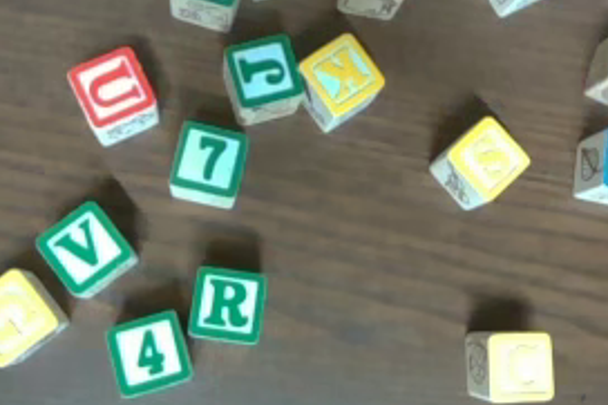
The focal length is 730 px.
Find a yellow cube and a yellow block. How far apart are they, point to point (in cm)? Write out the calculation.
Yellow cube: at (506, 356), depth ≈ 32.4 cm
Yellow block: at (343, 77), depth ≈ 33.2 cm
Offset in the image plane ≈ 14.5 cm
Depth offset = 33.2 − 32.4 = 0.8 cm
Total distance = √(offset in the image plane² + depth offset²) = √(14.5² + 0.8²) = 14.5 cm
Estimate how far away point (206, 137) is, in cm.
32.0
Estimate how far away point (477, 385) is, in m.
0.340
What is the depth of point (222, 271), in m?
0.313
